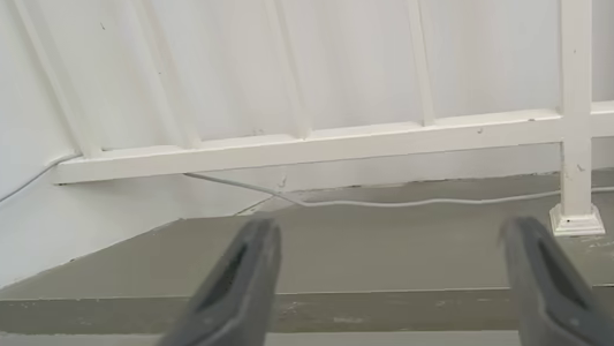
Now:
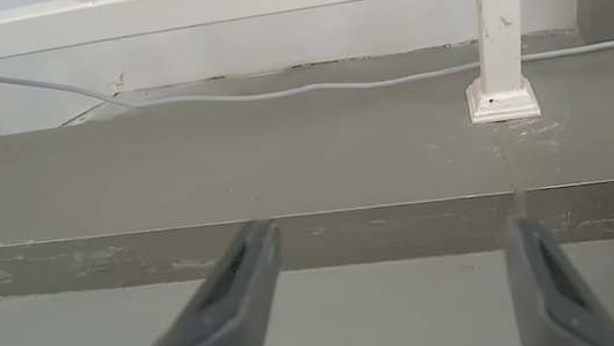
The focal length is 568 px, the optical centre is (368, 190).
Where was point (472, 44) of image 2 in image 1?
[555, 175]
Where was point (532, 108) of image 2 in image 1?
[599, 228]
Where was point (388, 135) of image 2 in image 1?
[492, 240]
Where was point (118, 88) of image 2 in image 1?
[283, 189]
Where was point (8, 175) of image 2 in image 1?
[211, 247]
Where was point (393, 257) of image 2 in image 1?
[492, 328]
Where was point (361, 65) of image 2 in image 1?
[468, 186]
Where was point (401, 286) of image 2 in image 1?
out of view
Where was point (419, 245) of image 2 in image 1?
[513, 320]
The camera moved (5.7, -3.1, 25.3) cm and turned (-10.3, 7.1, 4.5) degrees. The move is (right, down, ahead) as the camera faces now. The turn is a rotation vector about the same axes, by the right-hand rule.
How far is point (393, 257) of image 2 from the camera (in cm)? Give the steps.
In image 1: (492, 328)
Lens distortion: small
Corrected for the turn = (492, 328) rotated by (10.3, -7.1, -4.5) degrees = (424, 215)
Parallax in y = 215 - 257 = -42 px
Pixels from centre = 215 - 190 = 25 px
Depth = (focal length * move down - pixels from centre * move ahead) / parallax = (568 * (-3.1) - 25 * 25.3) / (-42) = (-1760.8 - 632.5) / (-42) = -2393.3 / (-42) = 57.0 cm
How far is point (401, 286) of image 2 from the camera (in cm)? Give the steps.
In image 1: out of view, so can't triangulate
Estimated depth: about 53.8 cm
